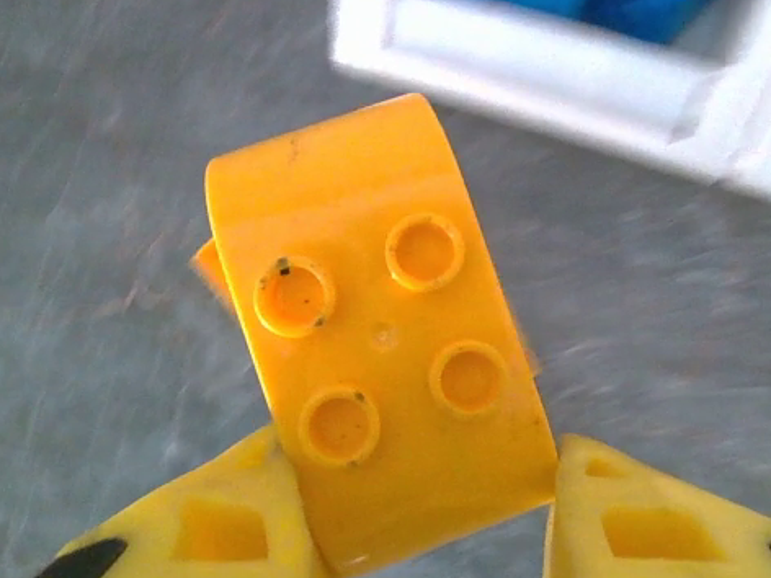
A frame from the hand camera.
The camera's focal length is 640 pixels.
> Someone directly behind the camera, looking where it looks, wants to face the white plastic tray near (748, 106). Should they turn right or left?
A) left B) right
B
> Hit the white plastic tray near (748, 106) from its right side, as seen in the image: would it move toward the picture's middle?
A) yes B) no
A
